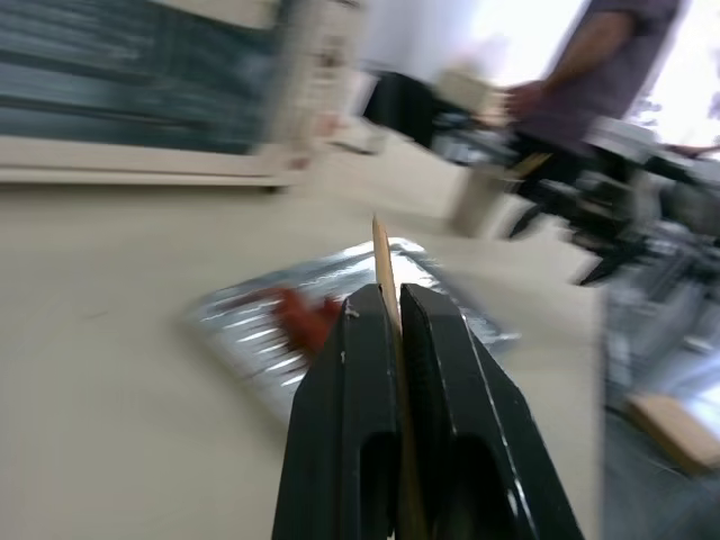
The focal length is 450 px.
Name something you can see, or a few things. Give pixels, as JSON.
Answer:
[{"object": "person", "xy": [585, 79]}]

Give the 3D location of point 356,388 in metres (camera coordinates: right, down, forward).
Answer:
(0.001, 0.016, 0.063)

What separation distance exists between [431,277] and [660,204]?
0.610 feet

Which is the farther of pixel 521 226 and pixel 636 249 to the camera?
pixel 521 226

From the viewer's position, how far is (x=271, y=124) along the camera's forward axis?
0.370 metres

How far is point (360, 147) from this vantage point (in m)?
0.687

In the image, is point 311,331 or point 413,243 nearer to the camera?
point 311,331

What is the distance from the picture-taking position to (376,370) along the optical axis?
66 millimetres

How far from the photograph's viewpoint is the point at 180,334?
0.237 m

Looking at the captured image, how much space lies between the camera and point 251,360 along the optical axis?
23.6 cm

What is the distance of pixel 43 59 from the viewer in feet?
0.861

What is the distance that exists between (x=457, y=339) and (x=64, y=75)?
1.020 feet

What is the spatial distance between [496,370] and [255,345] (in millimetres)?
192

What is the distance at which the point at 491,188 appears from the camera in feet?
1.664

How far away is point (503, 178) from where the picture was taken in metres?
0.500

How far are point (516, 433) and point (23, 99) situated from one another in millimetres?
327

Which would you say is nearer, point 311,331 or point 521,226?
point 311,331

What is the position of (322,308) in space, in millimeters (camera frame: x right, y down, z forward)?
(-18, 21, 283)
